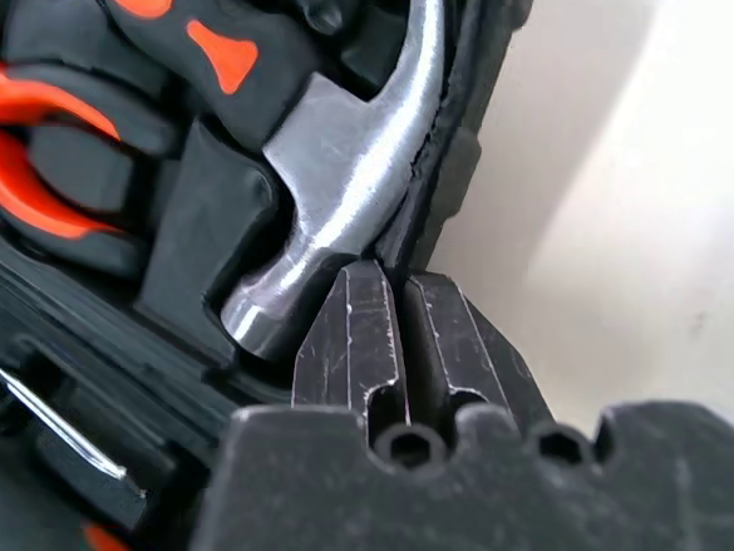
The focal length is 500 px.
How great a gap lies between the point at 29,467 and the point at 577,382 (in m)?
0.154

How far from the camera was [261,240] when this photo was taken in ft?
0.386

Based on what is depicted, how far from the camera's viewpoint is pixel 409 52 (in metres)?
0.094

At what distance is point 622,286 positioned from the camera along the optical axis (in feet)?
0.393

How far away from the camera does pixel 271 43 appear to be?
105 mm

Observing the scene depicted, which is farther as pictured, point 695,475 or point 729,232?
point 729,232

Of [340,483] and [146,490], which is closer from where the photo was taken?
[340,483]

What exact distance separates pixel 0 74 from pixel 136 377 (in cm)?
9.9

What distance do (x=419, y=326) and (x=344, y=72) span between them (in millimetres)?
60

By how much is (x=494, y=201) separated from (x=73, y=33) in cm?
12.3

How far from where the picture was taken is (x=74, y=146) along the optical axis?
136mm

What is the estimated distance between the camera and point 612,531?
0.042 m

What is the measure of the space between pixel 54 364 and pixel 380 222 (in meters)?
0.109

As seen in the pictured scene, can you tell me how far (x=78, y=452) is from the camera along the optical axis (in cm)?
13.5

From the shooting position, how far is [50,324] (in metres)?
0.139

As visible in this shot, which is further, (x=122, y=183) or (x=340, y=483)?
(x=122, y=183)

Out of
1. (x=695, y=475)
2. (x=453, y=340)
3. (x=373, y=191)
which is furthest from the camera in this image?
(x=373, y=191)

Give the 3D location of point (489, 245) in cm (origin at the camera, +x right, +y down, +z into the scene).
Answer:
(3.2, -0.8, 12.9)

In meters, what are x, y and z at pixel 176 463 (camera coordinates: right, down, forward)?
(-0.050, 0.049, 0.128)

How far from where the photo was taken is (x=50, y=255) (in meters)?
0.144

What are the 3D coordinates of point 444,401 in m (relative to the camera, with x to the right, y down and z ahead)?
(0.010, 0.016, 0.062)

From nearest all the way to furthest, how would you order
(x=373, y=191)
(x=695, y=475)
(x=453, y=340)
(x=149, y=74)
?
1. (x=695, y=475)
2. (x=453, y=340)
3. (x=373, y=191)
4. (x=149, y=74)

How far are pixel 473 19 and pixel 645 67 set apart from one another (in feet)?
0.221
